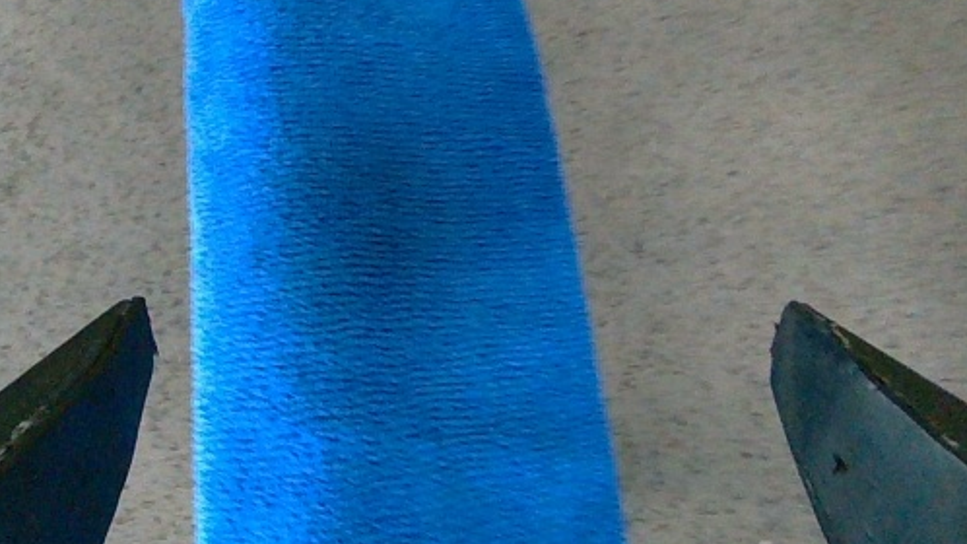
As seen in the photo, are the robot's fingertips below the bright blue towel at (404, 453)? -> No.
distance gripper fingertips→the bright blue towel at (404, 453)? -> About 0.079 m straight-line.
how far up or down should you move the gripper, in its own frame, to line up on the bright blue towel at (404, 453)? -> Move the gripper 0.069 m down.
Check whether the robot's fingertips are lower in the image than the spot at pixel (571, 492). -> No.
